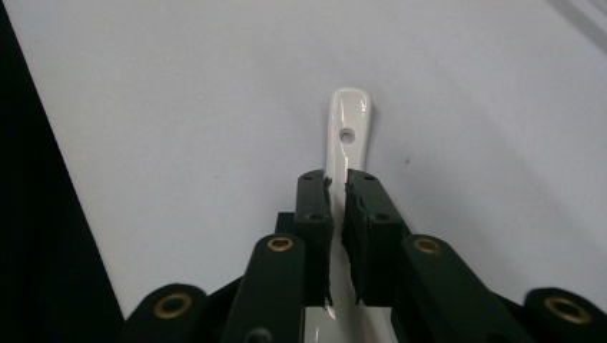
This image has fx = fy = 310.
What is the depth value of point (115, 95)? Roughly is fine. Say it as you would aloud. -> Fourteen centimetres.
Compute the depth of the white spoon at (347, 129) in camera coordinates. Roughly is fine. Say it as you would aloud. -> Thirteen centimetres.
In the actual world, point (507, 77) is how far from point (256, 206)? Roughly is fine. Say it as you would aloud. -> Twelve centimetres.
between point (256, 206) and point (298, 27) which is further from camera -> Point (298, 27).
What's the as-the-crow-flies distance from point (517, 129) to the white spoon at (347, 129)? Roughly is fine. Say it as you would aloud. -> Seven centimetres.
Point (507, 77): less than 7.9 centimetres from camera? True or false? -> False.
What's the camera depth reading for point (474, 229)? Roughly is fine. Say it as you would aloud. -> Eleven centimetres.
